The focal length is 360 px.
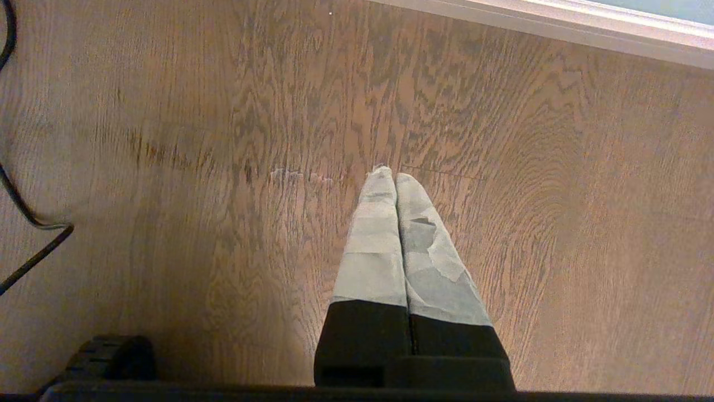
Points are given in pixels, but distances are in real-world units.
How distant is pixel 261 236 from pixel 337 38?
32.1 cm

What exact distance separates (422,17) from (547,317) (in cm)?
52.3

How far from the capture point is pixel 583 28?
1.576 feet

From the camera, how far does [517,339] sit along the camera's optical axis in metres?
0.605

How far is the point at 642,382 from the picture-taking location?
0.628 m

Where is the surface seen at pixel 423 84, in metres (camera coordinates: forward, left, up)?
(0.534, -0.097, 0.176)

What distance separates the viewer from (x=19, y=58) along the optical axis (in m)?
0.518

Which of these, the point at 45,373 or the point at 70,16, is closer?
the point at 70,16

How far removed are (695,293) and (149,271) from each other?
3.002ft

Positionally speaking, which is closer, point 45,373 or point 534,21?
point 534,21

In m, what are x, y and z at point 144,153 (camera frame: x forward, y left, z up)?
(0.542, 0.328, 0.075)

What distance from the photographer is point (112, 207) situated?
55.2 cm

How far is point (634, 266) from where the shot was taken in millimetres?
594

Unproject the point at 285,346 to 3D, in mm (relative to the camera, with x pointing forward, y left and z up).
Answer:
(588, 121, -237)

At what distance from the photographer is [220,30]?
0.520 metres

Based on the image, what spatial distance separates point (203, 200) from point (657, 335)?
2.627 feet

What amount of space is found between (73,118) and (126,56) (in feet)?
0.409

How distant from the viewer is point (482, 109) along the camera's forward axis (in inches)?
21.29

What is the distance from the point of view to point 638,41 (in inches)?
20.00
